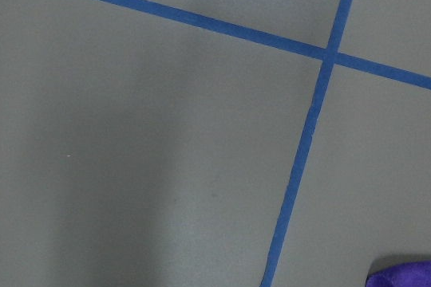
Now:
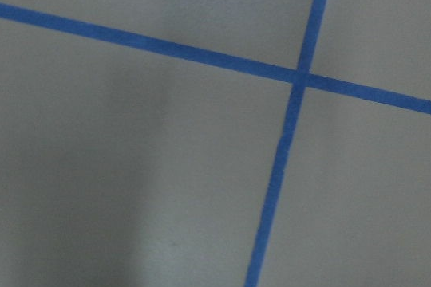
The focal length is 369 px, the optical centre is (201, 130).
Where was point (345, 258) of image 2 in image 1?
[363, 217]
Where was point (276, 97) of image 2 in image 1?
[308, 72]
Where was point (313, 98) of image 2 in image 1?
[341, 74]
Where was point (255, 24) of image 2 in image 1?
[292, 8]
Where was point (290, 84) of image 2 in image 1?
[321, 61]
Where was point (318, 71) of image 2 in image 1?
[346, 51]
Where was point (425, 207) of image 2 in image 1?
out of view
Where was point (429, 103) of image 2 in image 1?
out of view
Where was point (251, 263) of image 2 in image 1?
[280, 216]
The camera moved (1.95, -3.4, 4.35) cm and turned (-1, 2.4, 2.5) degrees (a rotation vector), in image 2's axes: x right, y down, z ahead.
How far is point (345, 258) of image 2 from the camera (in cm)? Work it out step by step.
In image 1: (363, 217)
Lens distortion: small
Corrected for the turn = (363, 217) rotated by (1, -2.4, -2.5) degrees = (348, 202)
Disparity in y = 202 - 258 = -56 px
Pixels from centre = 202 - 130 = 72 px
Depth = (focal length * move down - pixels from centre * move ahead) / disparity = (369 * (-3.4) - 72 * 4.35) / (-56) = (-1254.6 - 313.2) / (-56) = -1567.8 / (-56) = 28.0 cm
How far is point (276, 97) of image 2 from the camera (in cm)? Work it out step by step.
In image 1: (308, 72)
Lens distortion: small
Corrected for the turn = (308, 72) rotated by (1, -2.4, -2.5) degrees = (289, 62)
Disparity in y = 62 - 97 = -35 px
Pixels from centre = 62 - 130 = -68 px
Depth = (focal length * move down - pixels from centre * move ahead) / disparity = (369 * (-3.4) - (-68) * 4.35) / (-35) = (-1254.6 - (-295.8)) / (-35) = -958.8 / (-35) = 27.4 cm
